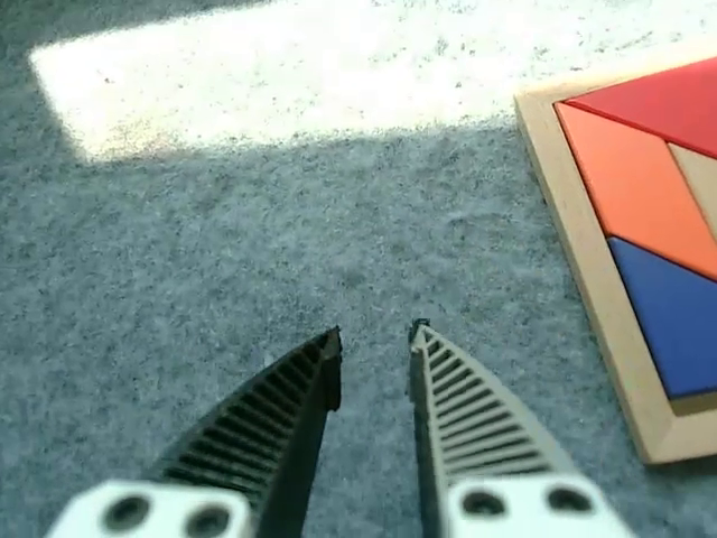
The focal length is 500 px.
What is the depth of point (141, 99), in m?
0.220
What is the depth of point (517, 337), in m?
0.153
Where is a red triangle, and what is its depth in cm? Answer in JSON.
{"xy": [670, 103], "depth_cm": 15.6}
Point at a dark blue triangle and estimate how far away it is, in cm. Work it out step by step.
Location: (673, 299)
Opposite edges: (660, 257), (711, 391)
Apparent span = √((711 − 660)² + (391 − 257)²) = 143 px
Actual span ≈ 3.8 cm
Depth = focal length × actual span / apparent span = 500 × 3.8 / 143 = 13.3 cm
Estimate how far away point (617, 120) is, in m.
0.159
